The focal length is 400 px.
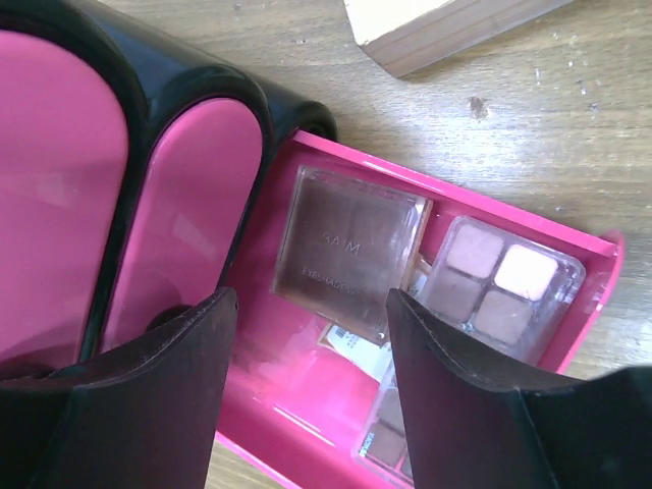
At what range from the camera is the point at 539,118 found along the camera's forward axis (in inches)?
6.74

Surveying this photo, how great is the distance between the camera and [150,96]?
10.4 centimetres

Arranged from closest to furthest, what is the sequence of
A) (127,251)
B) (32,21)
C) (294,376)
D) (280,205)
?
(32,21) < (127,251) < (280,205) < (294,376)

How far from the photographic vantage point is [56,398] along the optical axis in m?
0.052

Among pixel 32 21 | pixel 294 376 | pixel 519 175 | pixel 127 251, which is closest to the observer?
pixel 32 21

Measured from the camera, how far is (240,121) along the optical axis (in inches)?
5.20

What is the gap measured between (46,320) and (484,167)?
176 millimetres

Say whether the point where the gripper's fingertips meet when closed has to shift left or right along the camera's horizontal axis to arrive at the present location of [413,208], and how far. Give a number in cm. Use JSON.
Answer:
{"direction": "right", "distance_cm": 4.1}

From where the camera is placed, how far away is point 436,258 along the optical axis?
17.1 cm

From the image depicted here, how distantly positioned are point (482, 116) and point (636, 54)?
2.31 inches

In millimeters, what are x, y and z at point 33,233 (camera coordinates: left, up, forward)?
(68, 4, 91)

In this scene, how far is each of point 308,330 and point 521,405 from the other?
181mm

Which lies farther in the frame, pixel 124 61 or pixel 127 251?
pixel 127 251

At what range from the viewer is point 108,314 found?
12.5 centimetres

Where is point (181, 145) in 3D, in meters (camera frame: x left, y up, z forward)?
(0.043, 0.030, 0.116)

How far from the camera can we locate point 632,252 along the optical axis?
163mm

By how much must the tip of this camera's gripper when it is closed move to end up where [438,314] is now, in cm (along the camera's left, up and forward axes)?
(-5.4, -1.0, 2.5)

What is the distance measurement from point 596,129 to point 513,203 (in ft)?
0.139

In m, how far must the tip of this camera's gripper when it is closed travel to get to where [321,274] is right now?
0.042

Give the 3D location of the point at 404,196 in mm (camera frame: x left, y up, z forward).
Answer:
(-32, 22, 165)

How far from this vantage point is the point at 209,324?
11.7 cm

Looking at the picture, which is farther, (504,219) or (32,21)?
(504,219)

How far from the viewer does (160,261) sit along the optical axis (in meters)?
0.133

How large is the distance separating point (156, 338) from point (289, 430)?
0.161 m

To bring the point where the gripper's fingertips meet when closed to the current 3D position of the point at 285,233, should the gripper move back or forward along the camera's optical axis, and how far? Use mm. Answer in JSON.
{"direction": "forward", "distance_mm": 51}

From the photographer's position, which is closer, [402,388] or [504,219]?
[402,388]

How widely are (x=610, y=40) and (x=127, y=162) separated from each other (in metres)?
0.183
